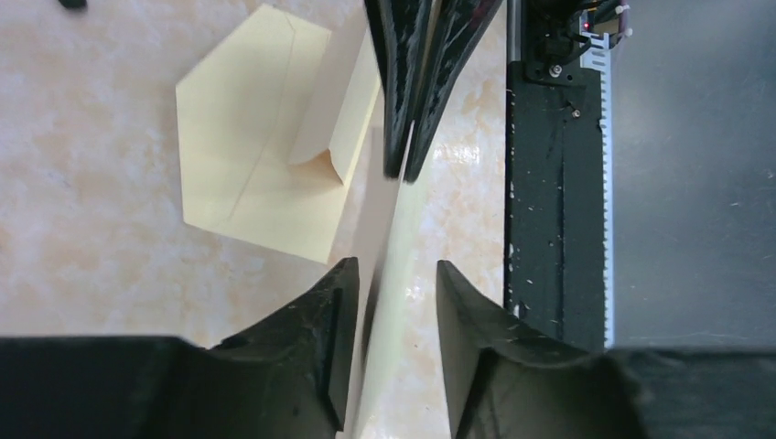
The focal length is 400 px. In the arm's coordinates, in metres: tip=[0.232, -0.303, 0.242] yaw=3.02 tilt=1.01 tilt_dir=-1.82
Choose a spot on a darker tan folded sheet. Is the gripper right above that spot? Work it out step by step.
Darker tan folded sheet: at (247, 146)
Going straight down, the gripper lands at: (345, 270)
Error right in the picture: about -0.091 m
Error up in the picture: about 0.111 m
Picture right, in the arm's axes = (cos(yaw), sin(yaw)) = (cos(3.02), sin(3.02)) = (-0.993, 0.121)
Picture up, in the arm's axes = (-sin(yaw), cos(yaw)) = (-0.121, -0.993)
Move = error right * picture right + error up * picture up = -0.091 * (-0.993, 0.121) + 0.111 * (-0.121, -0.993) = (0.077, -0.121) m
Goal = tip + move = (0.232, -0.303) + (0.077, -0.121) = (0.309, -0.424) m
Length of the move = sqrt(0.077^2 + (-0.121)^2) = 0.143 m
Lined up (within 0.02 m)? 0.143 >= 0.02, so no
